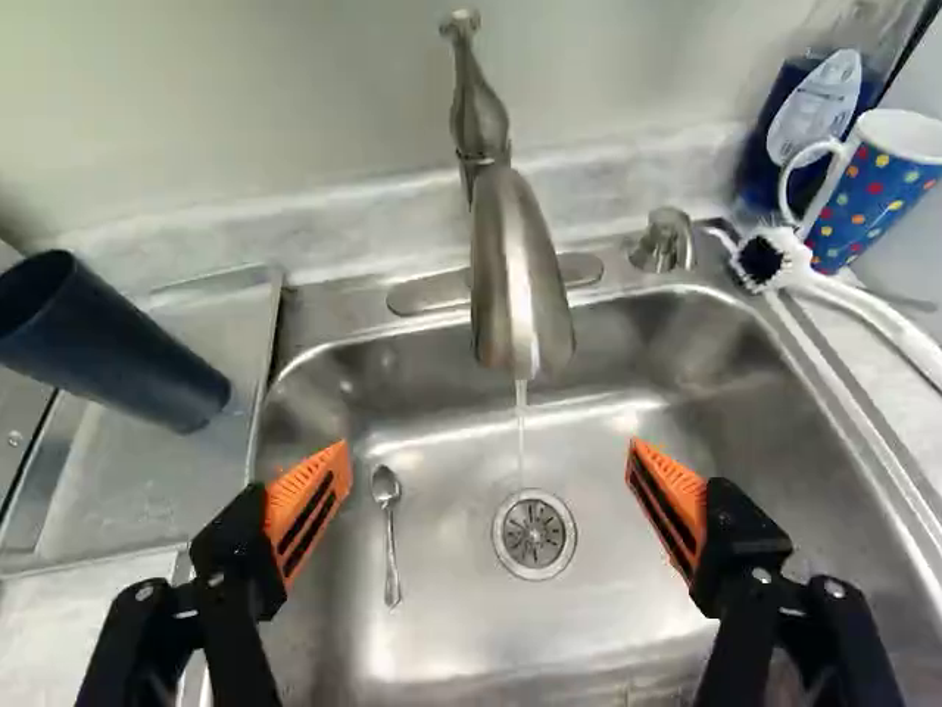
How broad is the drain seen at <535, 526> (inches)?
4.5 inches.
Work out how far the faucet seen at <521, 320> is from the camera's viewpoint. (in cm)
16.3 centimeters.
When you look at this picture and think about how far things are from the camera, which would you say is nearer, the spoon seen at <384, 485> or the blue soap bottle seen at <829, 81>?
The blue soap bottle.
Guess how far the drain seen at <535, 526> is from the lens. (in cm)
48.6 centimeters.
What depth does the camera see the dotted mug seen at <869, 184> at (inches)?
12.0 inches.
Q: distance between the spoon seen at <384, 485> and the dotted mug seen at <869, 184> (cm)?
62.8 centimeters.
